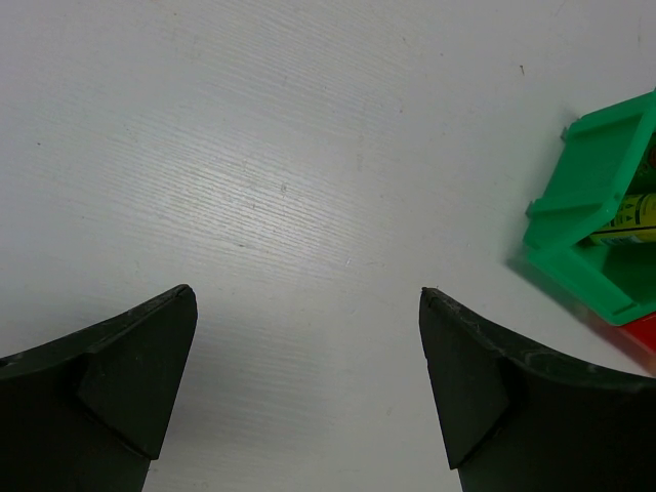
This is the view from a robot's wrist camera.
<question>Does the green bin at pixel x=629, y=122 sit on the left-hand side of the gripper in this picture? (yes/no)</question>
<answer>No.</answer>
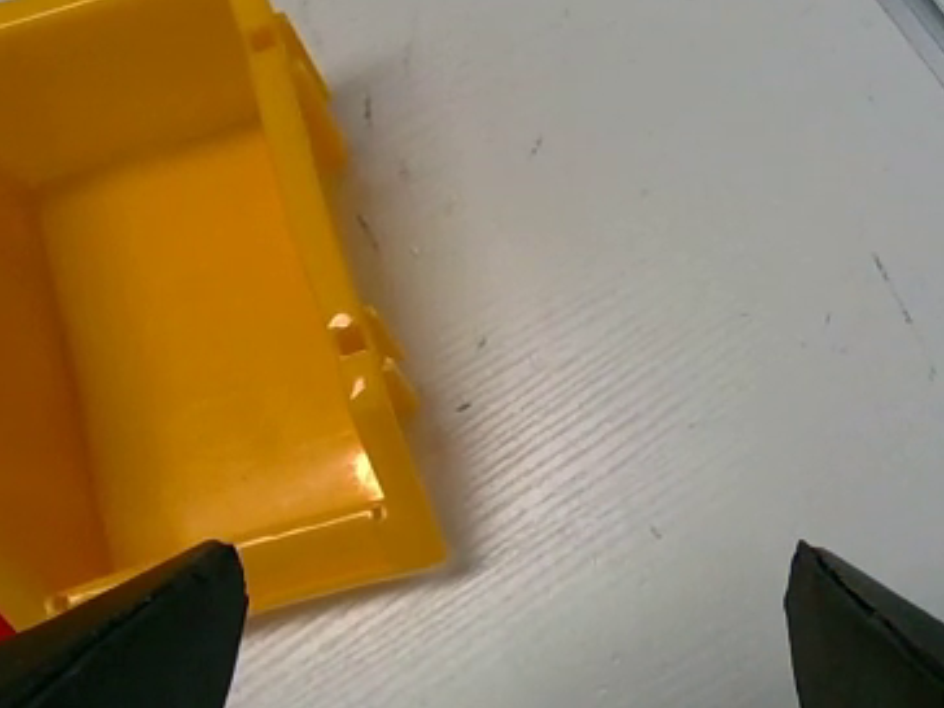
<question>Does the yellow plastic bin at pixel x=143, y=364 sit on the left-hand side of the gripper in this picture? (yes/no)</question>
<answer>Yes.</answer>
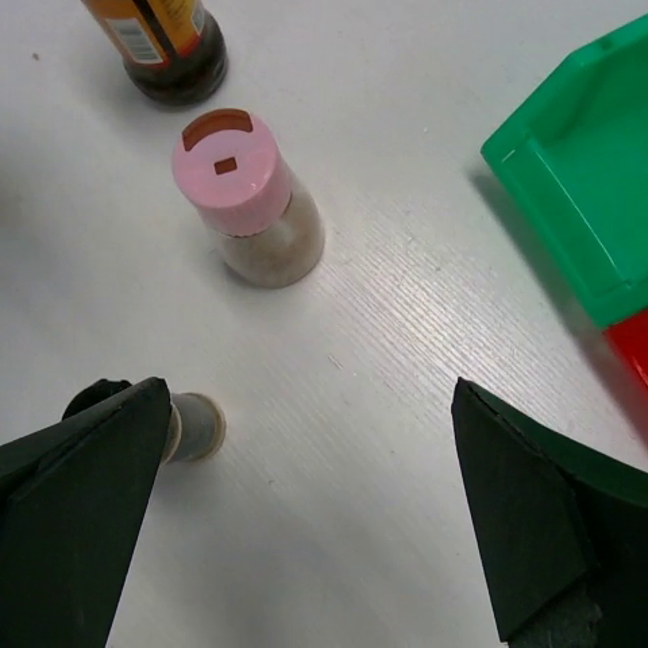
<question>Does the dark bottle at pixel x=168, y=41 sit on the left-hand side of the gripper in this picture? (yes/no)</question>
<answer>Yes.</answer>
